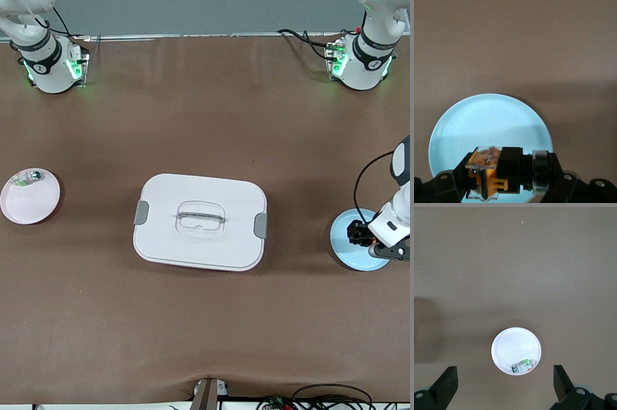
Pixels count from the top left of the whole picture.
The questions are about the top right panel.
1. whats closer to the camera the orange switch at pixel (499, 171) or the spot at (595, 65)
the orange switch at pixel (499, 171)
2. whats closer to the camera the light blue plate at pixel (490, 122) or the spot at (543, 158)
the spot at (543, 158)
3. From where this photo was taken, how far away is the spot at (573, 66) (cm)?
approx. 25.8 centimetres
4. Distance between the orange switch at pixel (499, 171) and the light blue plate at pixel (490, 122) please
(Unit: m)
approx. 0.139 metres
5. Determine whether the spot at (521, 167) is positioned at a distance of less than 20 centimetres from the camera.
yes
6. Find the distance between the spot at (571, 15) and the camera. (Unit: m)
approx. 0.252 metres
